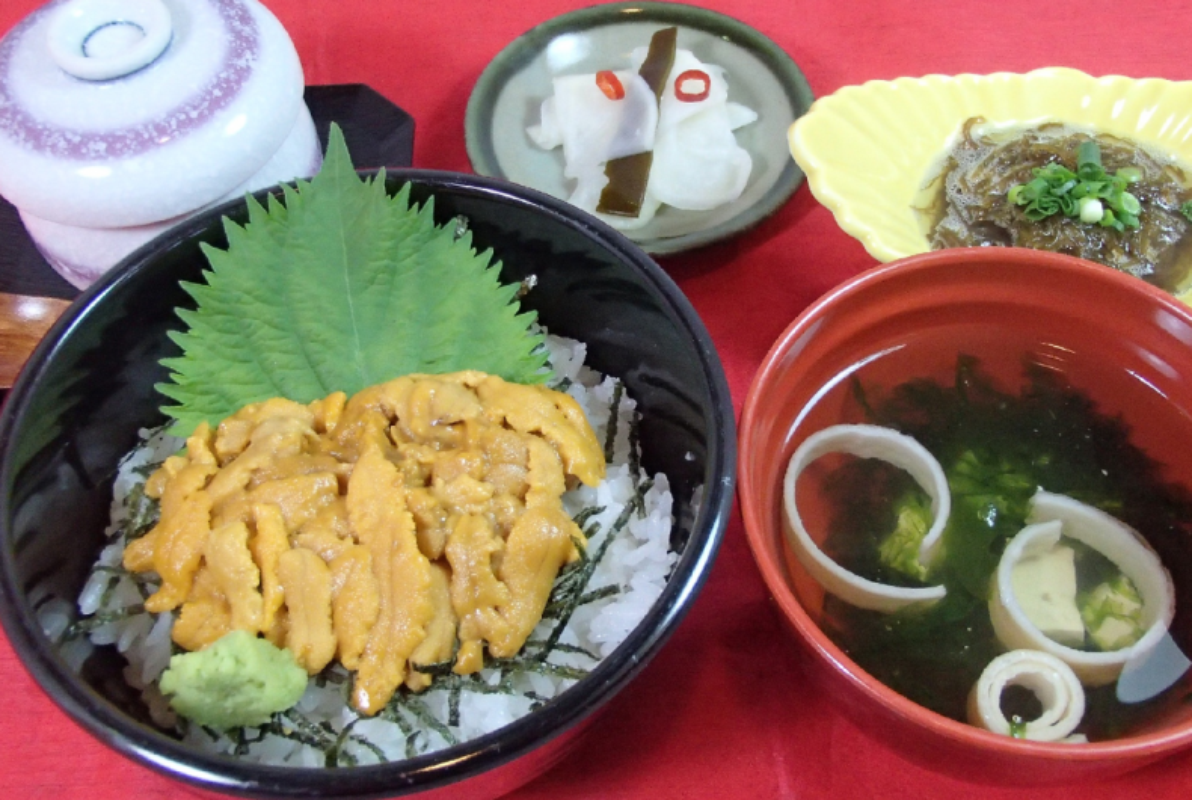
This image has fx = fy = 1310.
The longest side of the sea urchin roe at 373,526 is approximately nine centimetres.
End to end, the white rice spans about eleven centimetres.
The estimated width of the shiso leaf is seven centimetres.
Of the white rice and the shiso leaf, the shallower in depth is the white rice.
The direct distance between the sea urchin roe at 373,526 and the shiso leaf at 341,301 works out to six centimetres.
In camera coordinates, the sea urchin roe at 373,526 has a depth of twenty-three centimetres.
